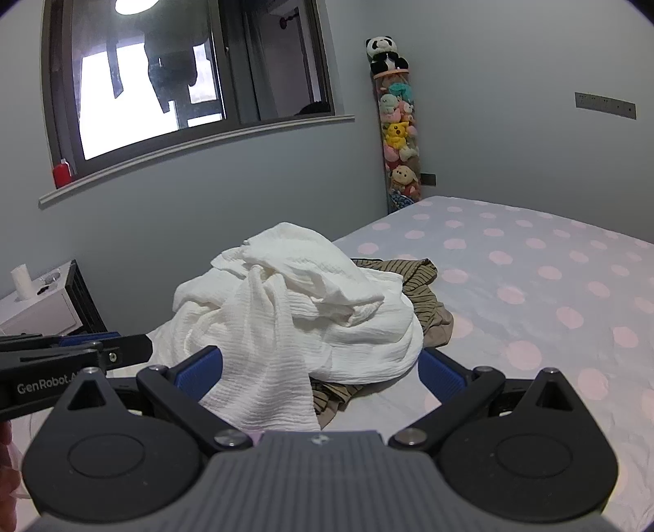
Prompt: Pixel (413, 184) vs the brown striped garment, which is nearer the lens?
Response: brown striped garment

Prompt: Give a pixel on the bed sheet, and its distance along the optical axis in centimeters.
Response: (531, 287), 57 cm

